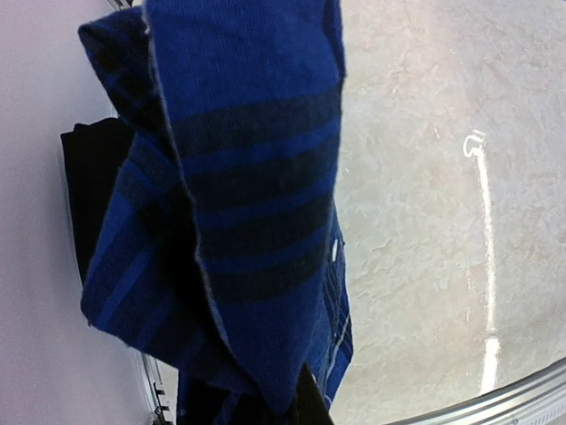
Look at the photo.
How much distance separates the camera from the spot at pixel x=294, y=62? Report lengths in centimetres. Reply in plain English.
It's roughly 6.0 cm from the lens.
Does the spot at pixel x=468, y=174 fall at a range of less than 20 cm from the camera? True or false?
false
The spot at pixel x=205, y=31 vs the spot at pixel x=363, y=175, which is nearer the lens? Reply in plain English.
That would be the spot at pixel x=205, y=31.
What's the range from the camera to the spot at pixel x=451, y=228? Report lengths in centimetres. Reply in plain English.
Approximately 36.3 cm.
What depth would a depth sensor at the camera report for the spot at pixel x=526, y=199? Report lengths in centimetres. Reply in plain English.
The spot at pixel x=526, y=199 sits about 36.1 cm away.
